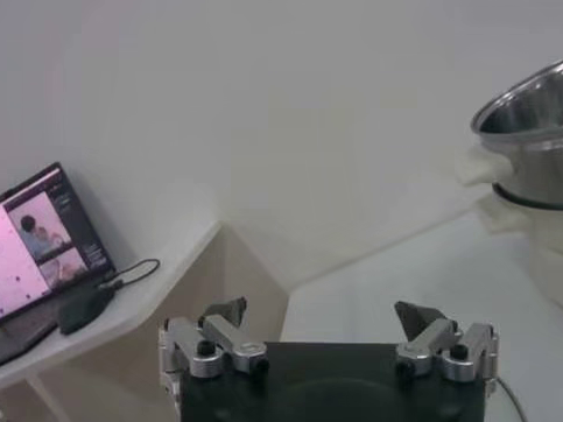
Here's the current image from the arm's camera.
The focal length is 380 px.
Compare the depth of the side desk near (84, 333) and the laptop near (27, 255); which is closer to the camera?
the side desk
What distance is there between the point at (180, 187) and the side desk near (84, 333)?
34.5 cm
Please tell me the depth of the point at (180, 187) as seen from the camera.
79.4 cm
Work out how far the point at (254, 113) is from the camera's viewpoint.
72.0 cm
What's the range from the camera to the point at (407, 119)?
67.6 cm
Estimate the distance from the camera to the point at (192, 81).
72.2 cm
